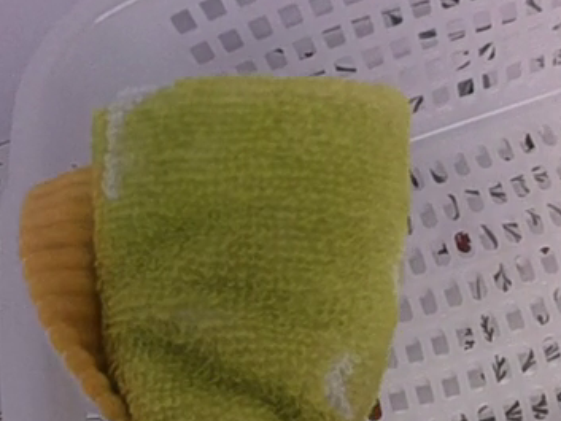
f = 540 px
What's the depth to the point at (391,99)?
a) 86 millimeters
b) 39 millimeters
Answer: a
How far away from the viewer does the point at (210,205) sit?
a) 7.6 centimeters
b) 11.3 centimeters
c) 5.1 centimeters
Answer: a
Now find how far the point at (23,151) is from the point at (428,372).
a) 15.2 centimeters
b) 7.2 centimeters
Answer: a
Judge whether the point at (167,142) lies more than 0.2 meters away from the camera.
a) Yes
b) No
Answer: b
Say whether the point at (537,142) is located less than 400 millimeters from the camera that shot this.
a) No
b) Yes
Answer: b
